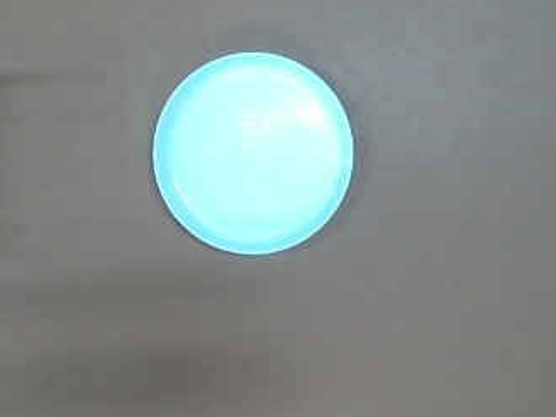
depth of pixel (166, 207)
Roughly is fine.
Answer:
629 mm
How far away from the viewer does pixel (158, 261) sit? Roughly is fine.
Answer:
633 mm
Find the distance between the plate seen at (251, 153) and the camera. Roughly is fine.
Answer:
625 mm
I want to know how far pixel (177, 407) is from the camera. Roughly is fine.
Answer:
643 mm
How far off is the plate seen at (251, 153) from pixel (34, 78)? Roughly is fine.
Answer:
217 mm
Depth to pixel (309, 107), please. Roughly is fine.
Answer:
622 mm
